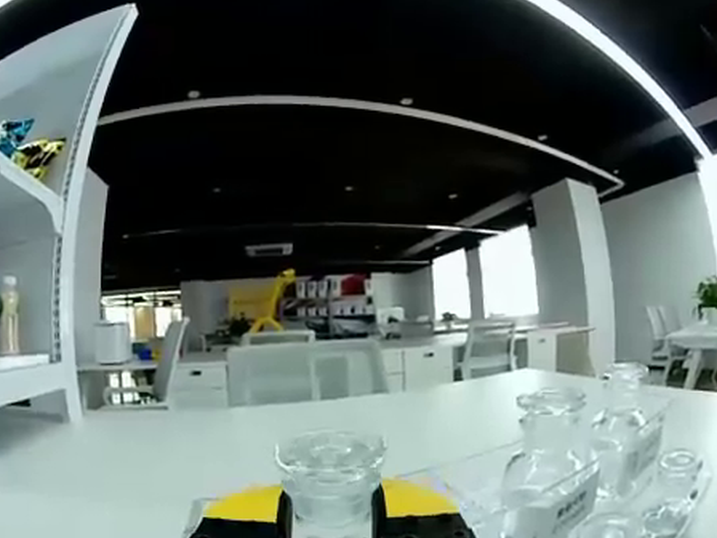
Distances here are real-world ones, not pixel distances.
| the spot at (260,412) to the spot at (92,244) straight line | 286 cm. |
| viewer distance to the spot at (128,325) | 199 cm. |
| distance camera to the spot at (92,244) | 242 cm. |
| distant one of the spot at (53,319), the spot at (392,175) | The spot at (392,175). |
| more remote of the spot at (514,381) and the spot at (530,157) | The spot at (530,157). |
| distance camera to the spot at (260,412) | 71 cm. |
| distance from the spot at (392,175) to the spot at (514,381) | 342 cm. |
